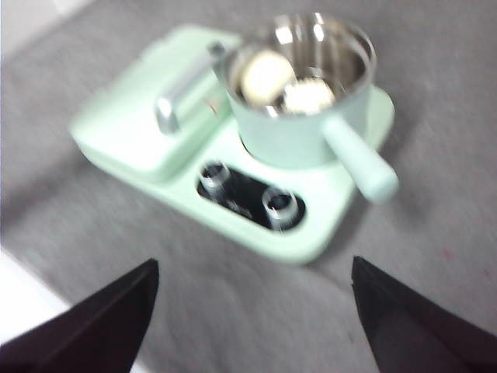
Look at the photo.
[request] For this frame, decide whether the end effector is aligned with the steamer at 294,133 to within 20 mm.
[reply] nope
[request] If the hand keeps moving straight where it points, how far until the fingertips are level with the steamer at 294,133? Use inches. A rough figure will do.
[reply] 9
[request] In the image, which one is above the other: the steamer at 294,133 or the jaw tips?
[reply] the steamer at 294,133
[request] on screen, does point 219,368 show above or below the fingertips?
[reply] below
